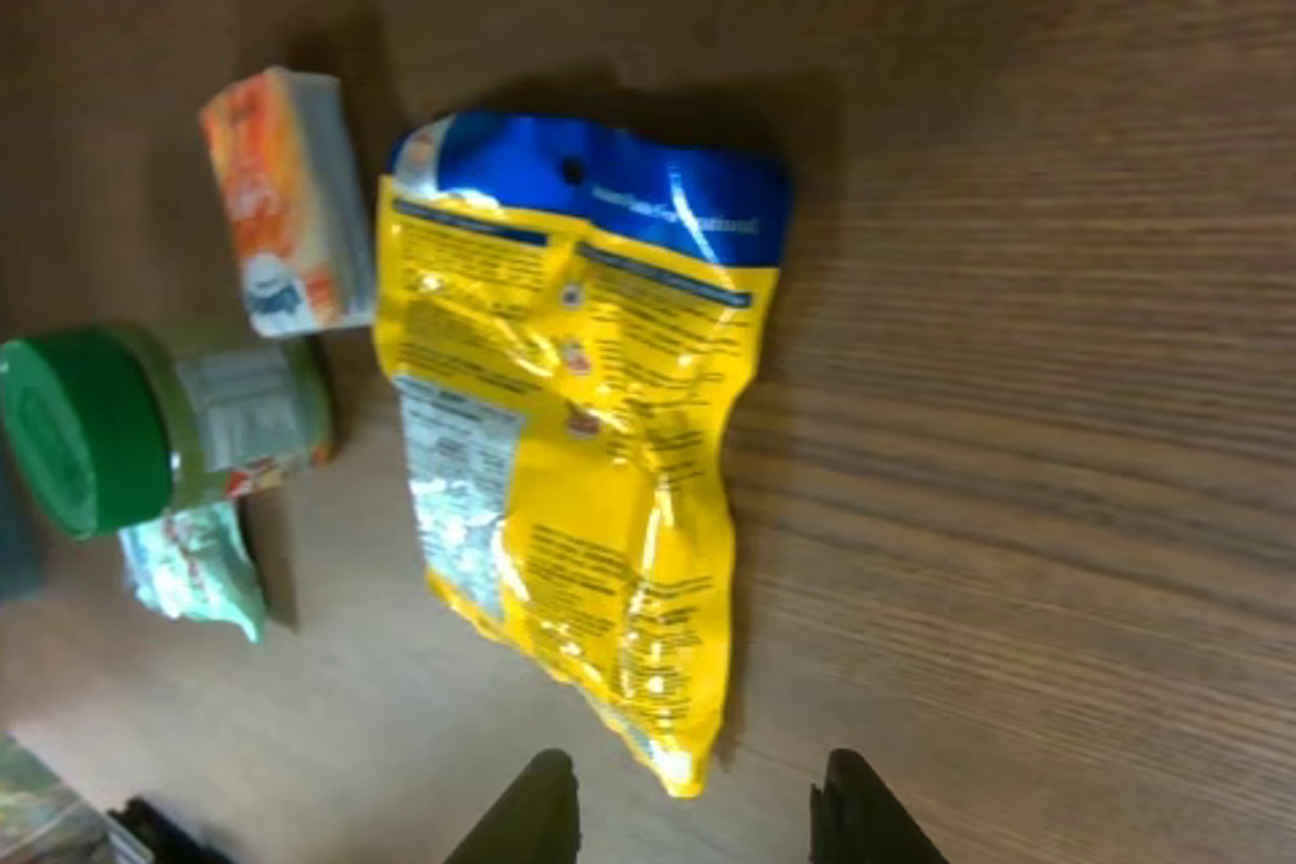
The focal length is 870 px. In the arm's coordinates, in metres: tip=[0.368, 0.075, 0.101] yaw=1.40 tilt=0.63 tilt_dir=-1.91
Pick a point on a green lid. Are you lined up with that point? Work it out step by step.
Green lid: at (81, 417)
Where the gripper would land if lowered vertically: (1002, 512)
Offset right in the image ≈ -0.243 m
Offset up in the image ≈ -0.002 m
Image right, in the arm's axes = (cos(yaw), sin(yaw)) = (cos(1.40), sin(1.40)) = (0.170, 0.985)
Image up, in the arm's axes = (-sin(yaw), cos(yaw)) = (-0.985, 0.170)
Move = offset right × image right + offset up × image up = -0.243 × (0.170, 0.985) + (-0.002) × (-0.985, 0.170) = (-0.039, -0.240) m
New position = tip + move = (0.368, 0.075) + (-0.039, -0.240) = (0.329, -0.165) m
Length of the move = √((-0.039)² + (-0.240)²) = 0.243 m
Lined up (within 0.02 m)? 0.243 ≥ 0.02, so no
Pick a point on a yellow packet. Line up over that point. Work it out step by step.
Yellow packet: at (575, 240)
Where the gripper would land if lowered vertically: (1002, 512)
Offset right in the image ≈ -0.107 m
Offset up in the image ≈ 0.051 m
Image right, in the arm's axes = (cos(yaw), sin(yaw)) = (cos(1.40), sin(1.40)) = (0.170, 0.985)
Image up, in the arm's axes = (-sin(yaw), cos(yaw)) = (-0.985, 0.170)
Move = offset right × image right + offset up × image up = -0.107 × (0.170, 0.985) + 0.051 × (-0.985, 0.170) = (-0.068, -0.097) m
New position = tip + move = (0.368, 0.075) + (-0.068, -0.097) = (0.300, -0.022) m
Length of the move = √((-0.068)² + (-0.097)²) = 0.118 m
Lined up already (within 0.02 m)? 0.118 ≥ 0.02, so no
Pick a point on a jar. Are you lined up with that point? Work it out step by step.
Jar: at (151, 430)
Where the gripper would land if lowered vertically: (1002, 512)
Offset right in the image ≈ -0.239 m
Offset up in the image ≈ -0.009 m (measured in the arm's xy plane; from this camera angle, the point appears above the landing spot)
Image right, in the arm's axes = (cos(yaw), sin(yaw)) = (cos(1.40), sin(1.40)) = (0.170, 0.985)
Image up, in the arm's axes = (-sin(yaw), cos(yaw)) = (-0.985, 0.170)
Move = offset right × image right + offset up × image up = -0.239 × (0.170, 0.985) + (-0.009) × (-0.985, 0.170) = (-0.032, -0.237) m
New position = tip + move = (0.368, 0.075) + (-0.032, -0.237) = (0.336, -0.162) m
Length of the move = √((-0.032)² + (-0.237)²) = 0.239 m
Lined up (within 0.02 m)? 0.239 ≥ 0.02, so no
